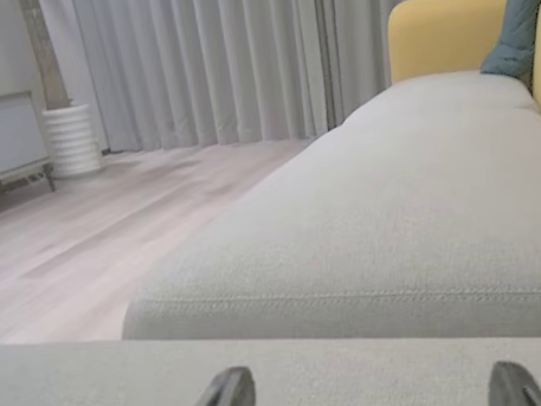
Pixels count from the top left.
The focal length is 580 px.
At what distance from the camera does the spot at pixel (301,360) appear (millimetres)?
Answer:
356 mm
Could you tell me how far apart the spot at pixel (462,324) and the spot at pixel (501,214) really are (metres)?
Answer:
0.170 m
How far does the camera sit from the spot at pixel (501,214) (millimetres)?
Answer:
617 mm
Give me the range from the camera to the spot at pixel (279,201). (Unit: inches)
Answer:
31.3 in
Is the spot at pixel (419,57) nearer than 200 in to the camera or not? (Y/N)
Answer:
Y
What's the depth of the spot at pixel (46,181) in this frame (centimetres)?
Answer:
357.4 cm
